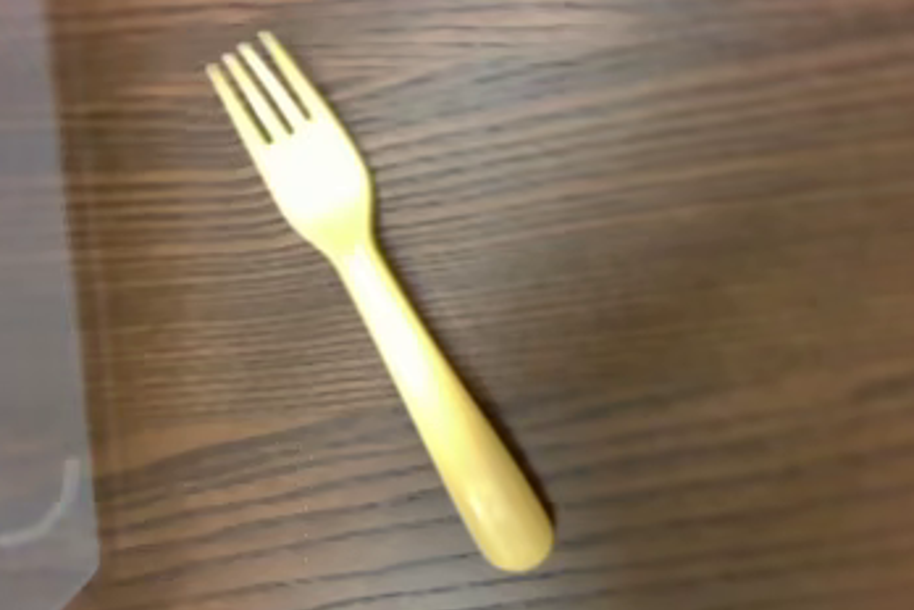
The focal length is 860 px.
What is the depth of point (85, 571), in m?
0.267
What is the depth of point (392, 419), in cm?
24.6
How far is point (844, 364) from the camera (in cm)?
23.0
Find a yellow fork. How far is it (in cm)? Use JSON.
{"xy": [298, 140], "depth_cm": 22.4}
